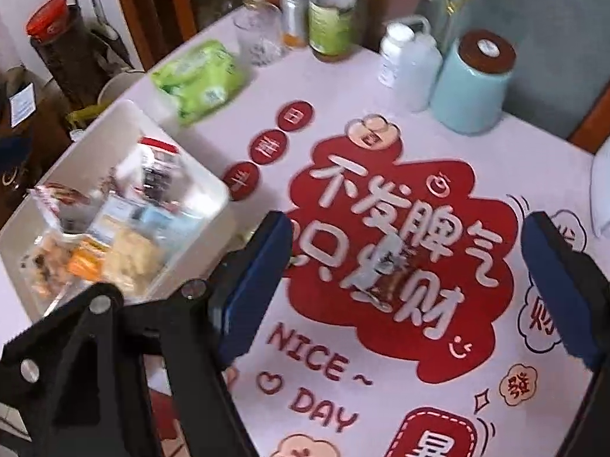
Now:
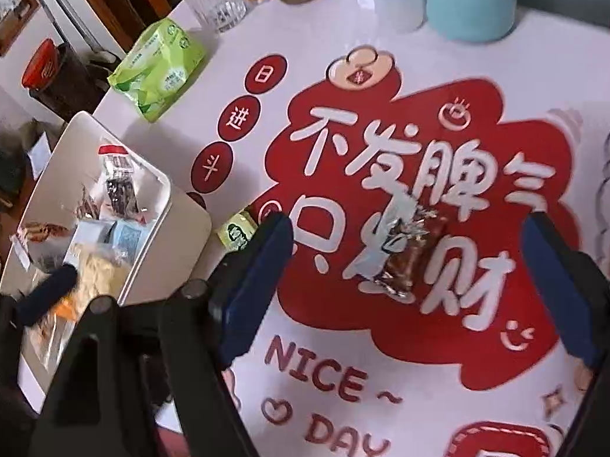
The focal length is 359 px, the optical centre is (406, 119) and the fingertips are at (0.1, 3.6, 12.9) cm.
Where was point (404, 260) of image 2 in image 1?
[389, 281]
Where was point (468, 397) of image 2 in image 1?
[421, 387]
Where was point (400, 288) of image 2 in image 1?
[383, 300]
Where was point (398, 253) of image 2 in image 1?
[386, 274]
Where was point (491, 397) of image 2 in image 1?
[437, 390]
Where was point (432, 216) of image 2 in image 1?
[412, 254]
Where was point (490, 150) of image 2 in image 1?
[459, 215]
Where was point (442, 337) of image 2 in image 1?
[408, 340]
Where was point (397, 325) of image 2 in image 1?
[376, 327]
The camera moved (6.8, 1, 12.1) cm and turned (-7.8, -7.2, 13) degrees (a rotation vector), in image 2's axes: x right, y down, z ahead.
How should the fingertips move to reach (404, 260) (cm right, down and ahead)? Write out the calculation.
Same point in image 1: (389, 281)
Lens distortion: small
Without the rotation = (389, 281) rotated by (7.8, 7.2, -13) degrees = (464, 221)
Shift in x = 464 - 404 = 60 px
Pixels from centre = 464 - 406 = 58 px
Depth = (focal length · move right - pixels from centre · move ahead) / shift = (359 · 6.8 - 58 · 12.1) / 60 = (2441.2 - 701.8) / 60 = 1739.4 / 60 = 29.0 cm
Right of the camera ≈ -0.2 cm
Down from the camera ≈ 12.1 cm
From the fingertips = (right, down, depth) - fingertips = (-0.2, 12.1, 29.0) - (0.1, 3.6, 12.9) = (-0.3, 8.5, 16.1) cm
Between the fingers? no
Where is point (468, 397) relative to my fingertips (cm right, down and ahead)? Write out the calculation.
Same point in image 1: (421, 387)
Lens distortion: large, but it has little effect on this depth
Without the rotation = (421, 387) rotated by (7.8, 7.2, -13) degrees = (514, 309)
Shift in y = 309 - 397 = -88 px
Pixels from centre = 309 - 119 = 190 px
Depth = (focal length · move down - pixels from centre · move ahead) / shift = (359 · 1 - 190 · 12.1) / (-88) = (359 - 2299) / (-88) = -1940 / (-88) = 22.0 cm
Right of the camera ≈ 5.0 cm
Down from the camera ≈ 22.2 cm
From the fingertips = (right, down, depth) - fingertips = (5.0, 22.2, 22.0) - (0.1, 3.6, 12.9) = (4.9, 18.6, 9.1) cm
Between the fingers? no
